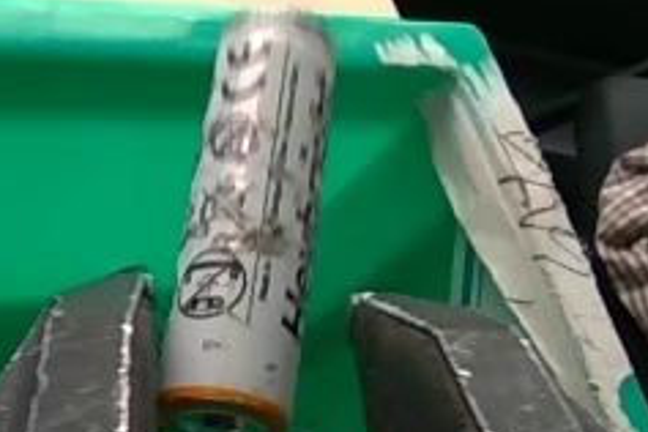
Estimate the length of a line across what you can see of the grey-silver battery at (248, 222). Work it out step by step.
Physical size ≈ 1.3 cm
Edge pixels: (186, 213), (316, 233)
Size in pixels = √((316 − 186)² + (233 − 213)²) = 132 px
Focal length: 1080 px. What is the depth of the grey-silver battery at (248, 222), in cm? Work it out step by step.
Depth = focal length × physical size / size in pixels = 1080 × 1.3 / 132 = 10.6 cm
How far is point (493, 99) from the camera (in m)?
0.199
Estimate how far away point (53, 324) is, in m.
0.093
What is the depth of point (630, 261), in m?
0.953
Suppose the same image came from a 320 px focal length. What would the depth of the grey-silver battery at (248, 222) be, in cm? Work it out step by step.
Depth = focal length × physical size / size in pixels = 320 × 1.3 / 132 = 3.2 cm
